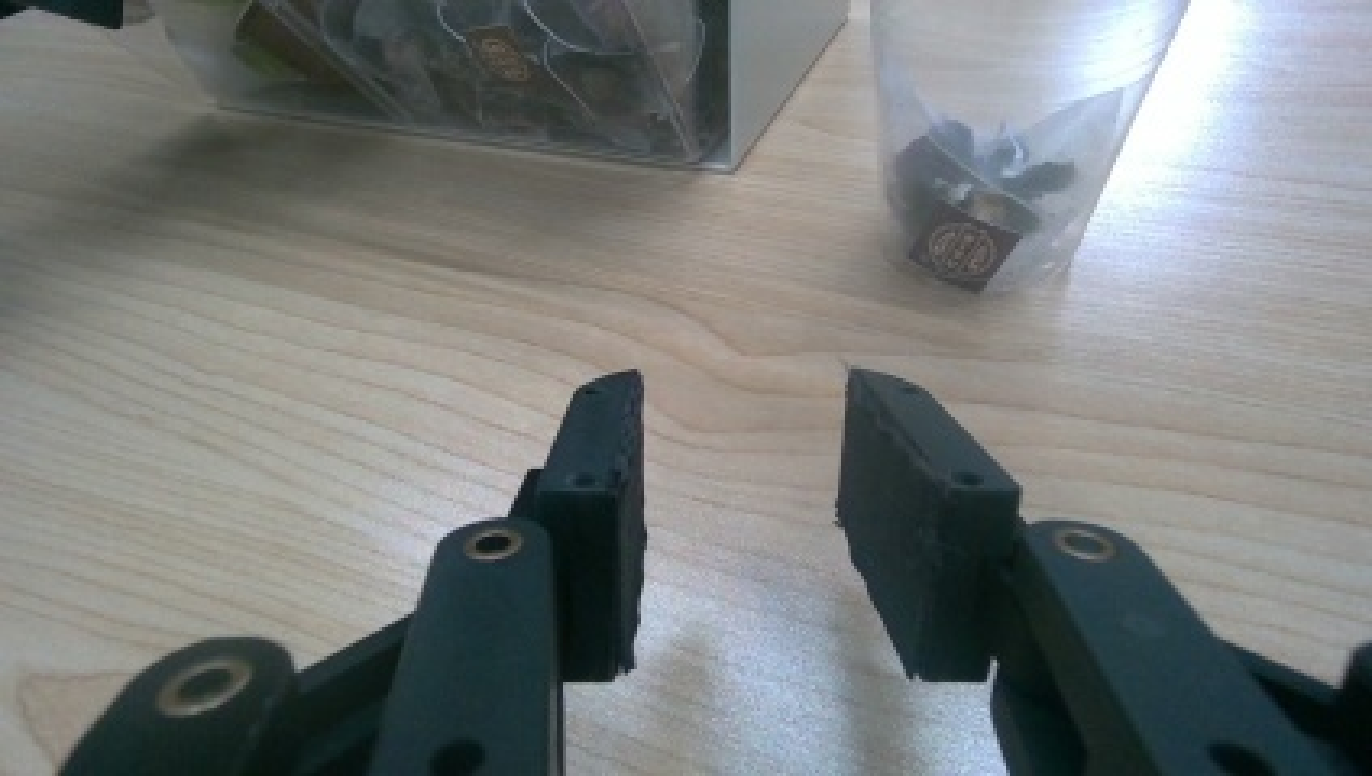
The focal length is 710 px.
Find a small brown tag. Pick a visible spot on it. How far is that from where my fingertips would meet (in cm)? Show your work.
Where the fingertips would meet: at (740, 428), depth ≈ 11.2 cm
Small brown tag: at (959, 250), depth ≈ 16.6 cm
Forward = object depth − fingertip depth = 16.6 − 11.2 = 5.4 cm
Right of the fingertips ≈ 5.6 cm
Down from the fingertips ≈ -3.9 cm
Total distance = √(forward² + right² + down²) = √(5.4² + 5.6² + (-3.9)²) = 8.7 cm
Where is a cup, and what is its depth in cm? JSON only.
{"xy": [1011, 75], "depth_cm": 13.4}
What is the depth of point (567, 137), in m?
0.233
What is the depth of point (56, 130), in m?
0.328
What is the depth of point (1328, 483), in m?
0.126
